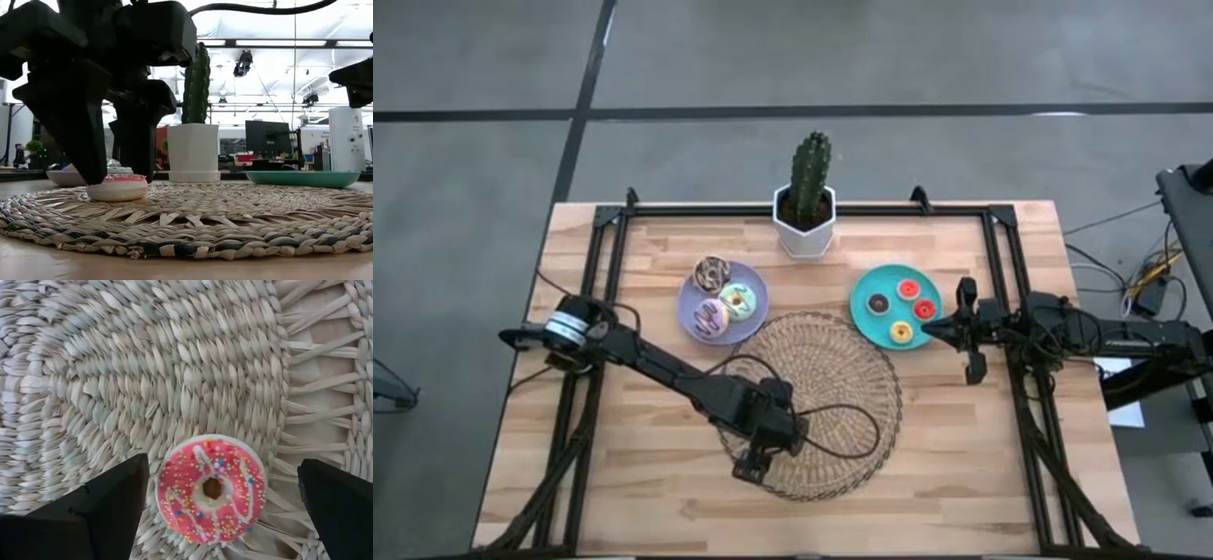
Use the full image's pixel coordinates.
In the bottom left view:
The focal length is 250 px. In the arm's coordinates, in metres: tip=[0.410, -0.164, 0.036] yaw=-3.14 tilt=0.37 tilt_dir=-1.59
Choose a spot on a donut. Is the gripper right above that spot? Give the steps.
Donut: at (211, 490)
Going straight down, the gripper lands at: (226, 465)
Error right in the image: about -0.006 m
Error up in the image: about -0.011 m
Image right, in the arm's axes = (cos(yaw), sin(yaw)) = (cos(-3.14), sin(-3.14)) = (-1.000, -0.002)
Image up, in the arm's axes = (-sin(yaw), cos(yaw)) = (0.002, -1.000)
Move = error right * image right + error up * image up = -0.006 * (-1.000, -0.002) + (-0.011) * (0.002, -1.000) = (0.006, 0.011) m
Goal = tip + move = (0.410, -0.164) + (0.006, 0.011) = (0.416, -0.153) m
Length of the move = sqrt(0.006^2 + 0.011^2) = 0.013 m
Lined up (within 0.02 m)? 0.013 < 0.02, so yes
